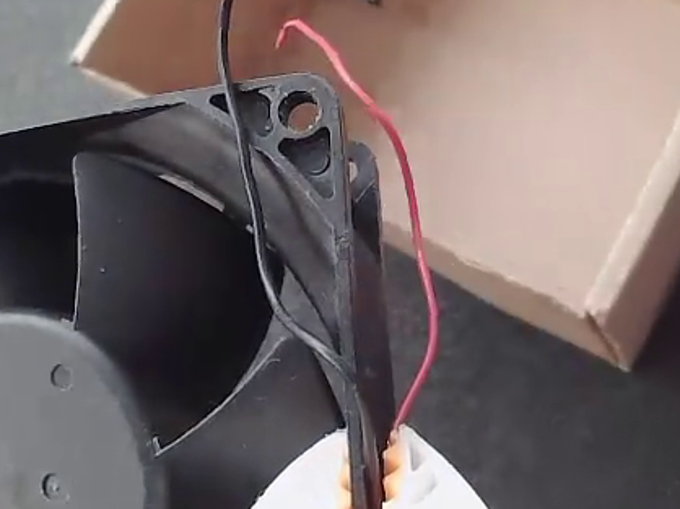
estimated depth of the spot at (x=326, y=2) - 13.2 in.
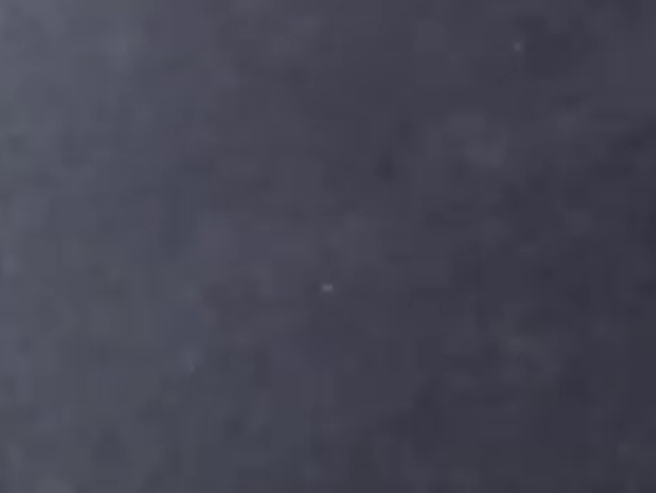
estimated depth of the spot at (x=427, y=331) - 15.2 in.
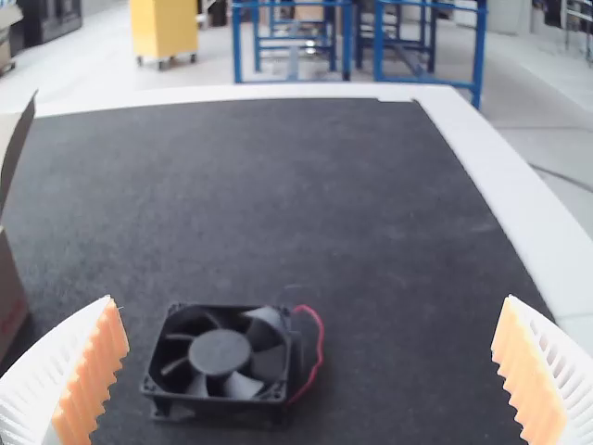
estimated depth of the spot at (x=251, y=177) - 25.3 in.
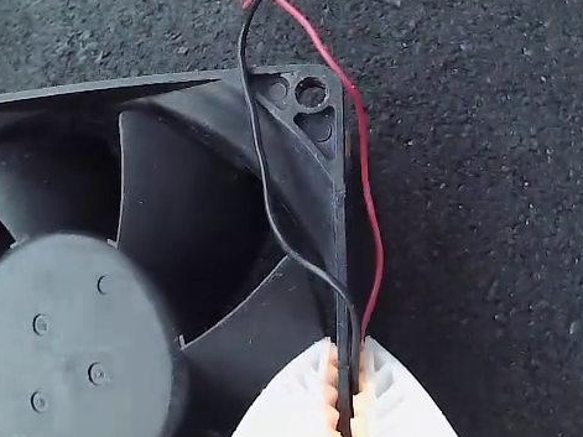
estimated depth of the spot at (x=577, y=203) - 5.5 in.
